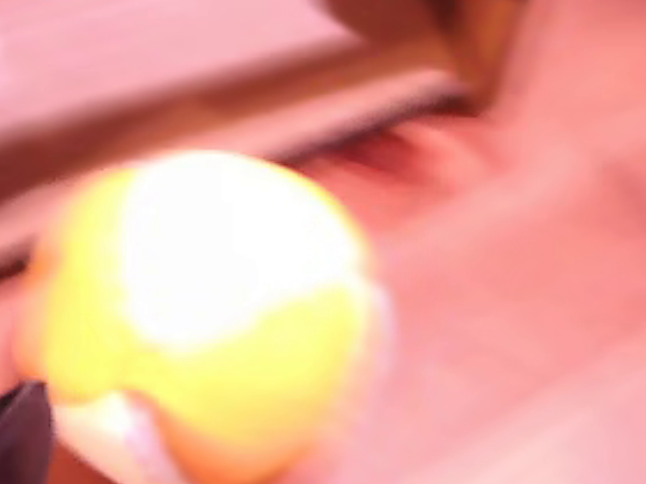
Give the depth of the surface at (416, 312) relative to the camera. around 213 millimetres
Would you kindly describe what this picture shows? It is a very blurry, overexposed close-up of a bright, rounded yellow-orange object with a white glare, against a pinkish background with brownish bands and a dark shape at the lower left edge.
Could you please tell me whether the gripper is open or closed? I'm afraid it isn't possible to tell, as too little of the gripper can be made out in this blurry view.
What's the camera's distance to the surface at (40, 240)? around 206 millimetres
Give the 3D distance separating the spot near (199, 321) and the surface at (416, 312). around 68 millimetres
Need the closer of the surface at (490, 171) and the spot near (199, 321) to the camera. the spot near (199, 321)
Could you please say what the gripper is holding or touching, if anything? It's unclear whether the gripper is touching anything, though a rounded yellow object is close to the dark shape at the lower left edge.
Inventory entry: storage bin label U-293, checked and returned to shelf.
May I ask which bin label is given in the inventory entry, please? The bin label given is U-293.
